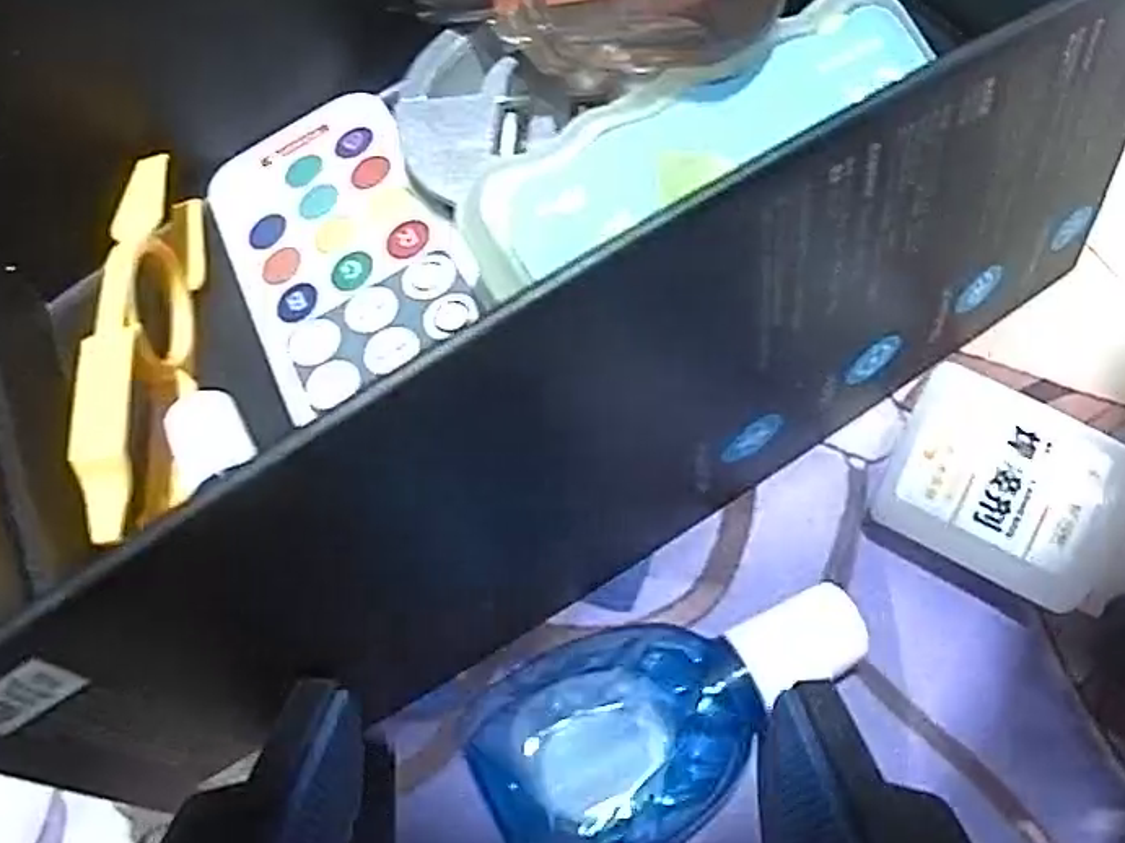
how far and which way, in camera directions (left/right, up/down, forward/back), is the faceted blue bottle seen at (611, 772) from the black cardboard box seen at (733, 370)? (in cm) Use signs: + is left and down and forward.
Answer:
[1.4, 4.7, -0.1]
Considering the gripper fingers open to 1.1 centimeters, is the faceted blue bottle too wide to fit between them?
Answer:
Yes
